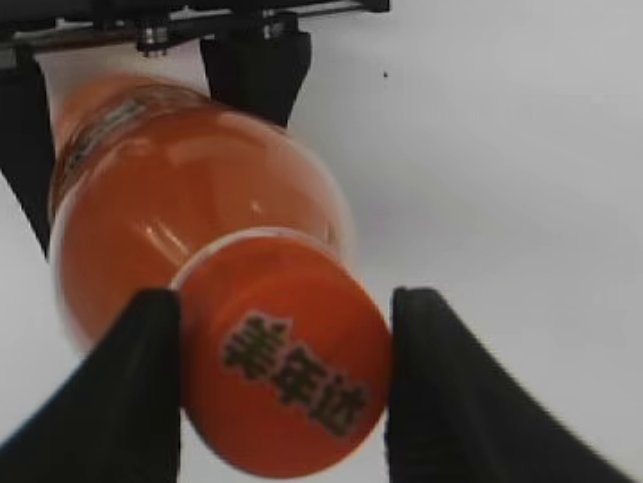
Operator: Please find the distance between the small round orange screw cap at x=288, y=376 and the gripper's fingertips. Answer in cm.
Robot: 0.8cm
